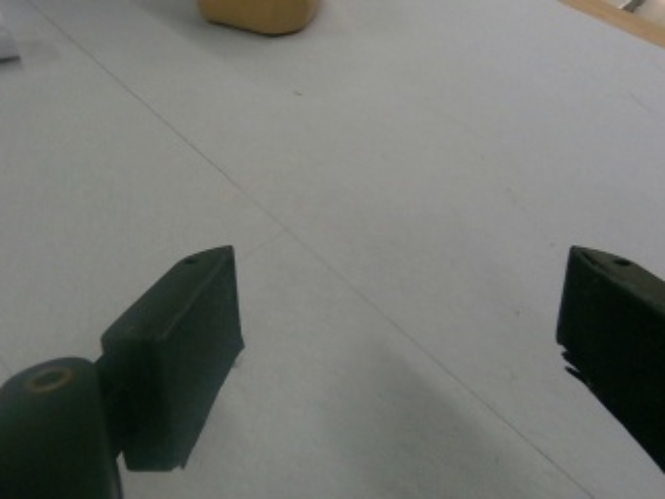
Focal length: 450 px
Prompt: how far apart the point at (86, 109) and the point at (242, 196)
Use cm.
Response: Roughly 8.8 centimeters.

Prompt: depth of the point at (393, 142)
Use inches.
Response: 8.2 inches.

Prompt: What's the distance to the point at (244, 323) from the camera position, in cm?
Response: Close to 14.5 centimeters.

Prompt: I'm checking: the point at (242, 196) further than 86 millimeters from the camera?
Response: yes

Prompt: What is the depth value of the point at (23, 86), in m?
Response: Maybe 0.211 meters.

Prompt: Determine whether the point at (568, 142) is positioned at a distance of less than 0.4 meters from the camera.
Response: yes

